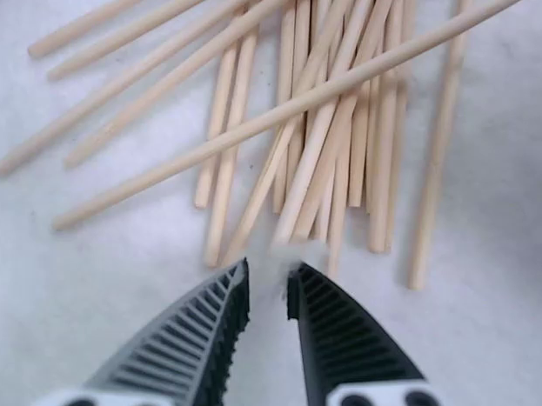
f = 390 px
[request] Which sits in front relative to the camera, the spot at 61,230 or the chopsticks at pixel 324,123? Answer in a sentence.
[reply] Of the spot at 61,230 and the chopsticks at pixel 324,123, the camera is closer to the chopsticks at pixel 324,123.
